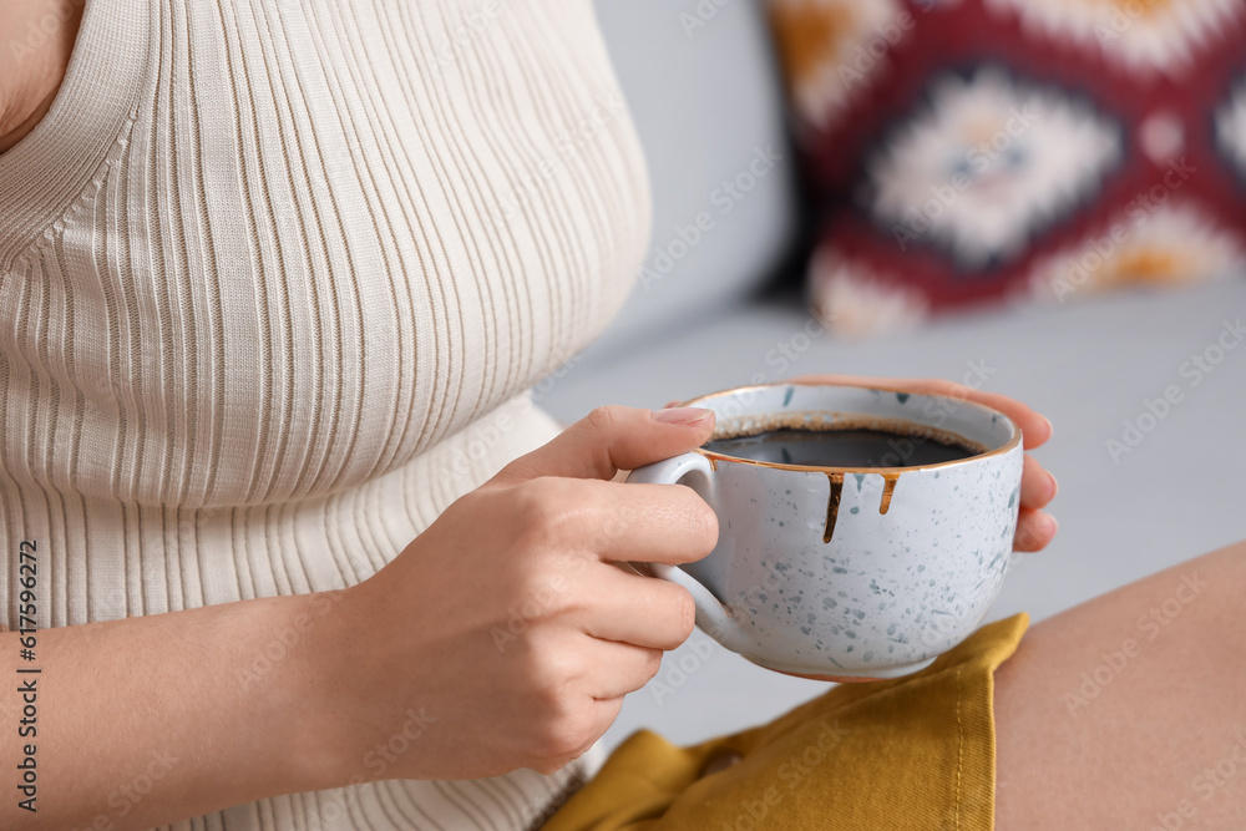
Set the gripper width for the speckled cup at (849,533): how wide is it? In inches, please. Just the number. 4.5
